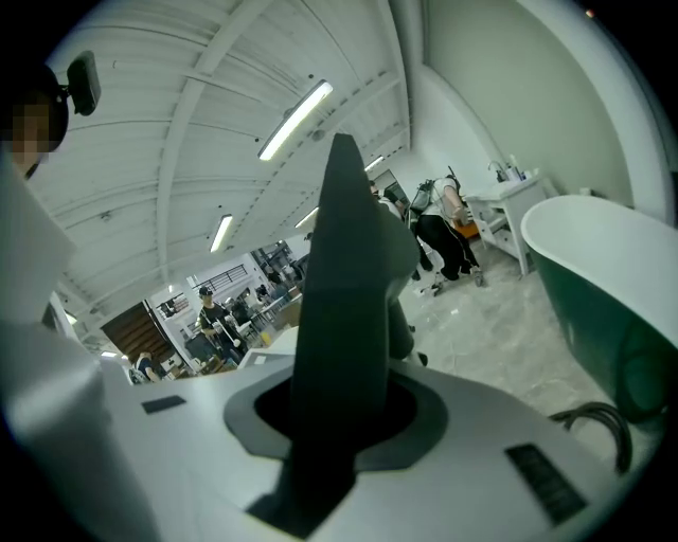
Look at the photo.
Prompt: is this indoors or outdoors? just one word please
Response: indoors

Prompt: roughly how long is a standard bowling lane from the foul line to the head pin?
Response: it's about 60 feet, or a bit over 18 metres.

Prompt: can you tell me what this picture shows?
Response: it's a fisheye view past a dark upright piece on a pale surface, looking into a big white-ceilinged room with a few people, a green and white bathtub and some work tables.

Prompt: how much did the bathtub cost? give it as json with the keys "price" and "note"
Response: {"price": null, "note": "can't tell the price from a photo"}

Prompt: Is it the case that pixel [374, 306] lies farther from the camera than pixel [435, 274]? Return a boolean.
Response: False

